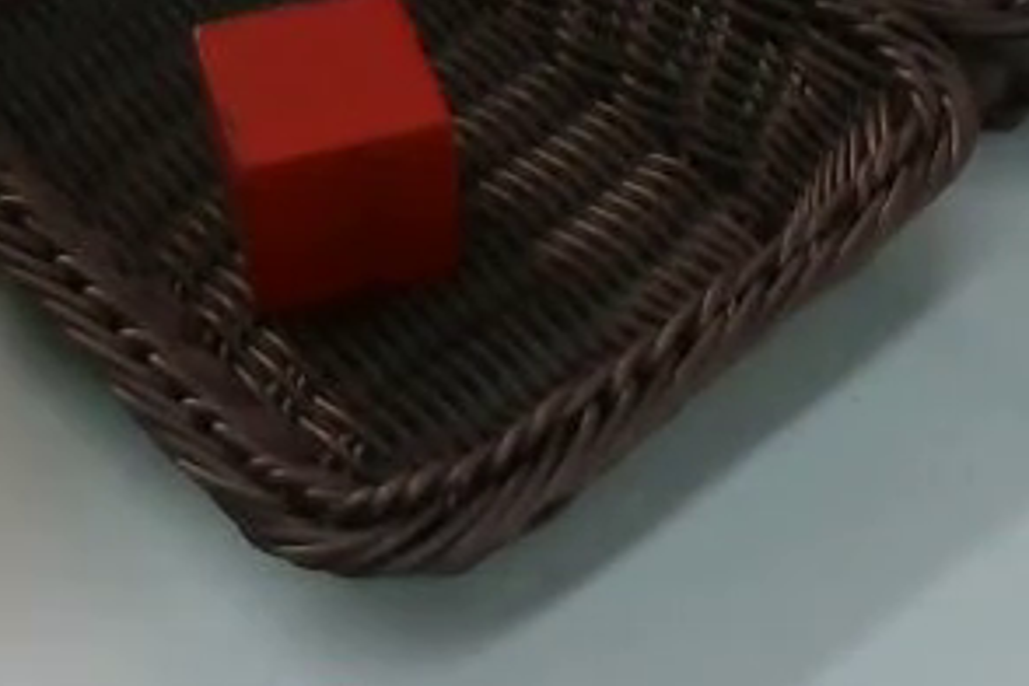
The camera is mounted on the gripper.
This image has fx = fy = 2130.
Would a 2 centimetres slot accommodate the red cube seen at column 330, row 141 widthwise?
No
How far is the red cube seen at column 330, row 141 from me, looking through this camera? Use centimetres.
Approx. 45.9 centimetres
